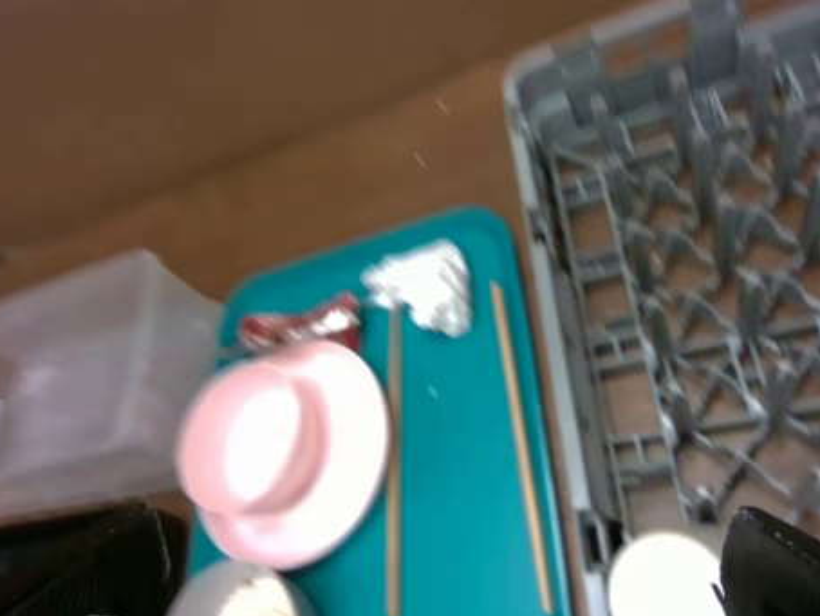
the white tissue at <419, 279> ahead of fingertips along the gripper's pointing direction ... 37 cm
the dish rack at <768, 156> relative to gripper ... 24 cm right, then 1 cm up, then 37 cm forward
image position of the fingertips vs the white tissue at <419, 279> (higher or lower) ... Lower
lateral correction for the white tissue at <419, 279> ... Left
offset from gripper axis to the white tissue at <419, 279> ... 2 cm left, then 9 cm down
